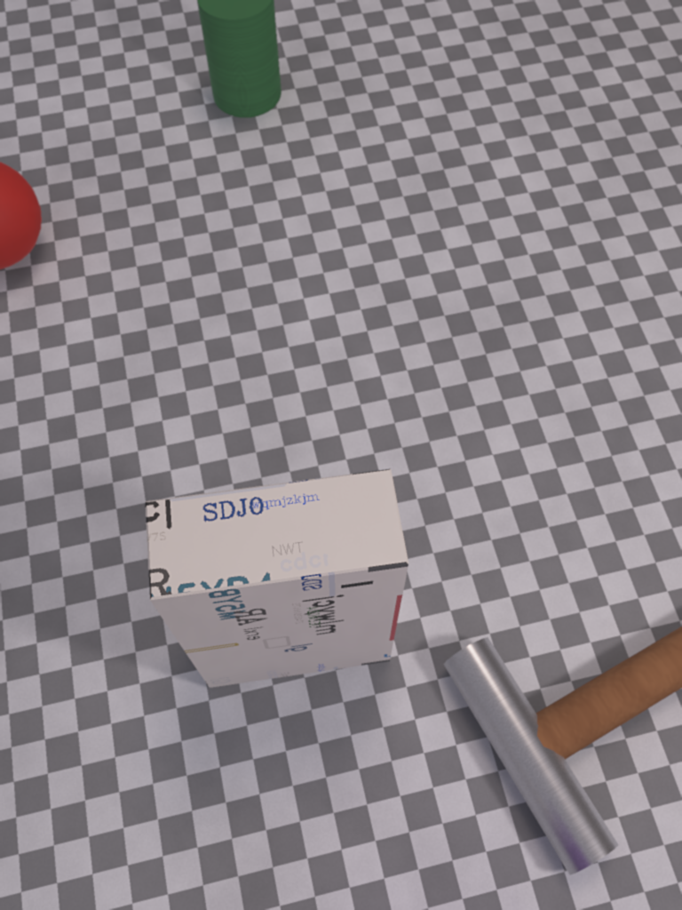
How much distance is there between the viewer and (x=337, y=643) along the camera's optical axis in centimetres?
41.2

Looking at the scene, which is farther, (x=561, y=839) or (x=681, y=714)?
(x=681, y=714)

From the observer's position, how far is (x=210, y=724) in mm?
448

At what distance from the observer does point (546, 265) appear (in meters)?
0.574

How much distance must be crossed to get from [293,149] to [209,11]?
0.102 m

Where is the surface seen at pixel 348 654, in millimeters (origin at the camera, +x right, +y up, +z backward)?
(4, -98, -434)

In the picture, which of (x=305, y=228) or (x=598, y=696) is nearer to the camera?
(x=598, y=696)

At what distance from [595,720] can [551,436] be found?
0.167 metres

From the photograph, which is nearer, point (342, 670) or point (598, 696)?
point (598, 696)

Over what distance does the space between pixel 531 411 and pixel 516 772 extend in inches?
8.24

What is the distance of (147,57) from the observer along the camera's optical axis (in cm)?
66.1

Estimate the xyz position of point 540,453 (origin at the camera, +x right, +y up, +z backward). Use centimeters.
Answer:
(11.6, 0.1, -51.5)

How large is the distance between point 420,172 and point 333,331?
0.471ft

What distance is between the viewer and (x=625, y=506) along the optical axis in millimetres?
500

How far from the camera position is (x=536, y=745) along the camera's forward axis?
0.418 metres

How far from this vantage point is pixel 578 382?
536mm

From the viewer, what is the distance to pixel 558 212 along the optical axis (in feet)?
1.948
